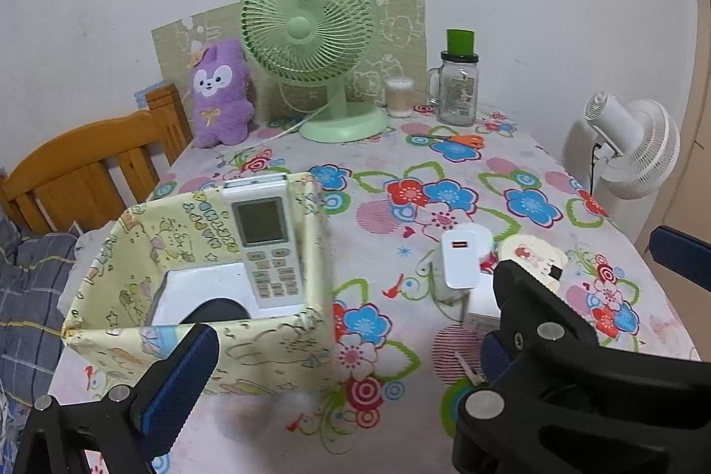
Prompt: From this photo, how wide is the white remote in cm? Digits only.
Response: 4.1

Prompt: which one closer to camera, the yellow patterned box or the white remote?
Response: yellow patterned box

